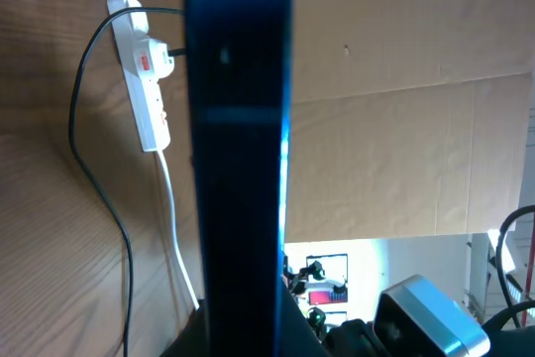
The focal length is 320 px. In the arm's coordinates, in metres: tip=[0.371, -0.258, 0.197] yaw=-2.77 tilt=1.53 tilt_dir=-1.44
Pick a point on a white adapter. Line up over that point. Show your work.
White adapter: pixel (147, 60)
Going straight down, the gripper lands: left of the picture
Offset right in the picture ≈ 0.036 m
Offset up in the picture ≈ 0.366 m
Picture right, in the arm's axes = (cos(yaw), sin(yaw)) = (cos(-2.77), sin(-2.77)) = (-0.932, -0.363)
Picture up, in the arm's axes = (-sin(yaw), cos(yaw)) = (0.363, -0.932)
Move = offset right * picture right + offset up * picture up = 0.036 * (-0.932, -0.363) + 0.366 * (0.363, -0.932) = (0.099, -0.354) m
Target = tip + move = (0.371, -0.258) + (0.099, -0.354) = (0.470, -0.612) m
Length of the move = sqrt(0.099^2 + (-0.354)^2) = 0.368 m
Lined up already (within 0.02 m)? 0.368 >= 0.02, so no
